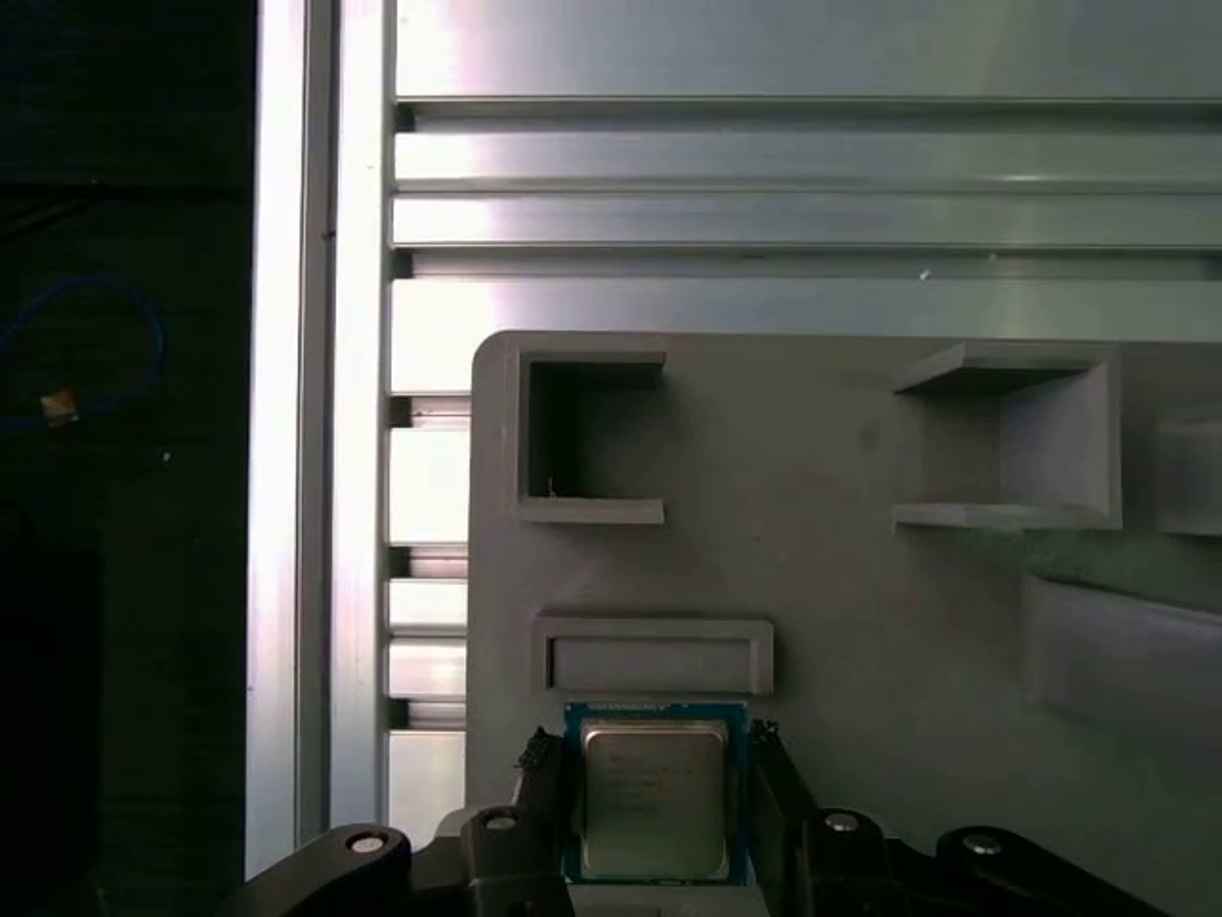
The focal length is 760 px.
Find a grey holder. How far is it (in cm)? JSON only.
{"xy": [1016, 447], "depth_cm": 18.4}
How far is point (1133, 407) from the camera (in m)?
0.193
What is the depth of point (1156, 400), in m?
0.193
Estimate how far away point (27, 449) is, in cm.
104.7
